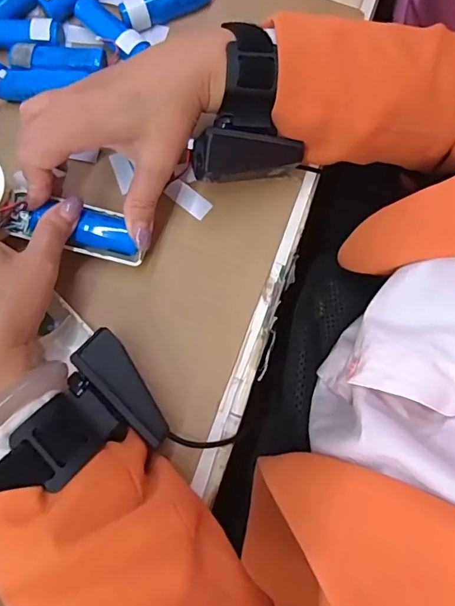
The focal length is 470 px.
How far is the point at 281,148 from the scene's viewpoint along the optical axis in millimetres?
297

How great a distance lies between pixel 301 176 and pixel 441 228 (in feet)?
0.41

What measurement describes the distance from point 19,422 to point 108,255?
0.399ft

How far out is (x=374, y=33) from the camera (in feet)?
0.94

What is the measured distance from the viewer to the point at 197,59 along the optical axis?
0.26 metres

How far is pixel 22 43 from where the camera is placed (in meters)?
0.32

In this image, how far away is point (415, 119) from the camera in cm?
29.9

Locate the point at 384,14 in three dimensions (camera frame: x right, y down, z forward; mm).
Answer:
(201, -373, 571)

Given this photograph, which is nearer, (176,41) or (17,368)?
(17,368)

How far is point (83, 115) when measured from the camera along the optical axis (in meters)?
0.26

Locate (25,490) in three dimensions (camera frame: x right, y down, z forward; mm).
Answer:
(-93, 83, 224)

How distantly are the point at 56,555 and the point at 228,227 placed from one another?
0.21 m

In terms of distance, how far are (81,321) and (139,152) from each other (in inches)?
4.63

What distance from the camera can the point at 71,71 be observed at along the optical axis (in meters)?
0.33

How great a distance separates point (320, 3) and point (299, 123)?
15.3 centimetres

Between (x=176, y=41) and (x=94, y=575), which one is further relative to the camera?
(x=176, y=41)

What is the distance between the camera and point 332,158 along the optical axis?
0.32 metres

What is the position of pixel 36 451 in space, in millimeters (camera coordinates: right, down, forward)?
(-91, 68, 229)

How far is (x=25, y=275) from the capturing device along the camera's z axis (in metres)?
0.26

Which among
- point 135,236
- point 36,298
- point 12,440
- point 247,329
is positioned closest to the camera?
point 12,440

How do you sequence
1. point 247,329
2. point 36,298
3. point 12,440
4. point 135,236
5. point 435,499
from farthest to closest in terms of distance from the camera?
point 247,329
point 135,236
point 36,298
point 12,440
point 435,499

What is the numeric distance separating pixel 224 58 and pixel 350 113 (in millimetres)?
87

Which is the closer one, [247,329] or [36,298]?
[36,298]
